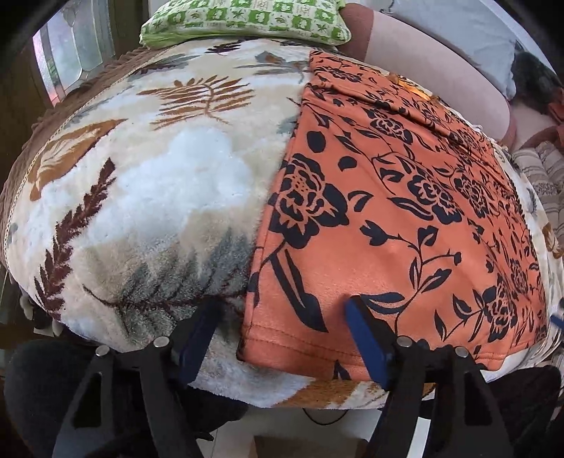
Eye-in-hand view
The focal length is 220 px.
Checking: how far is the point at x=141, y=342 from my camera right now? 10.1 cm from the camera.
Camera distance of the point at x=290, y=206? Estimated at 13.1 cm.
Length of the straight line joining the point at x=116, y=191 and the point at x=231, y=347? It comes to 14.4 cm.
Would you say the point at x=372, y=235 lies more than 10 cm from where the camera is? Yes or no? yes
